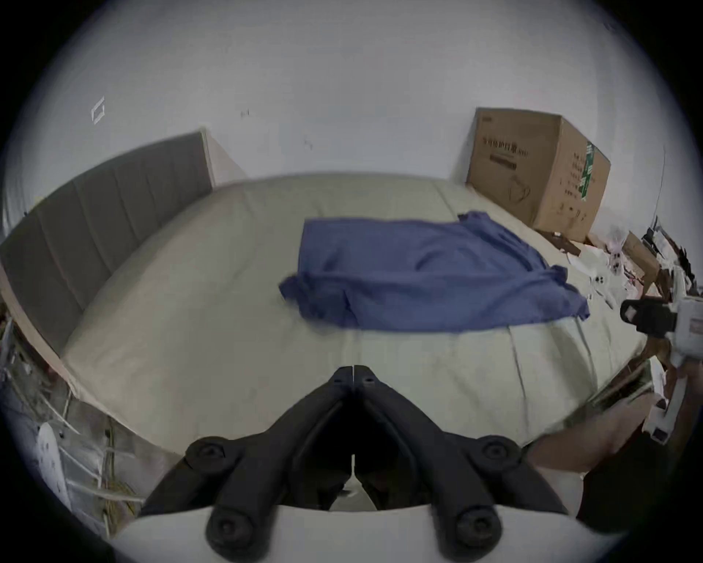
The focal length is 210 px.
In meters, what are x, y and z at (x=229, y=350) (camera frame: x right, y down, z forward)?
(-0.159, 0.088, 0.230)

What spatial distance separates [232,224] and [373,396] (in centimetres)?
60.3

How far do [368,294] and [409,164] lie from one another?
102.4 cm

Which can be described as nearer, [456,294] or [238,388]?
[238,388]

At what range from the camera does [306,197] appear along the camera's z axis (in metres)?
0.664

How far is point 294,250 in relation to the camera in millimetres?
404

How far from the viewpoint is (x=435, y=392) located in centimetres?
19.7

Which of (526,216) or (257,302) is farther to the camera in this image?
(526,216)

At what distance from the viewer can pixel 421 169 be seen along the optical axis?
1.032 meters

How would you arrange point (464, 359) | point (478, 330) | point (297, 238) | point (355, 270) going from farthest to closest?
point (297, 238), point (355, 270), point (478, 330), point (464, 359)

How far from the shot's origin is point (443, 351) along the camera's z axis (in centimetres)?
23.6

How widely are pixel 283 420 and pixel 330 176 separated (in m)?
1.031

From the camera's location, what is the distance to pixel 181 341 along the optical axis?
0.230m

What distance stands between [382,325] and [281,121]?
1117mm

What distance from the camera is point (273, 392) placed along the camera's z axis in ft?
0.641

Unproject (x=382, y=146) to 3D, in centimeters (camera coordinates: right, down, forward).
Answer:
(16.4, -72.4, 94.7)

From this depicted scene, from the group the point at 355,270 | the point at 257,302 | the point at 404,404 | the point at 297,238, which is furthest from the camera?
the point at 297,238

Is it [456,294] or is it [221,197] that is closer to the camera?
[456,294]

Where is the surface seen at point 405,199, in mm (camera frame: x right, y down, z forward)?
(186, -291, 677)

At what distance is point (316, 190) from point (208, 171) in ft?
2.423

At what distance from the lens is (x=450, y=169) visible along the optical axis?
1.024 meters

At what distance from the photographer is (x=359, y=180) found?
2.833 feet

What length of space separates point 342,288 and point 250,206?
524 millimetres
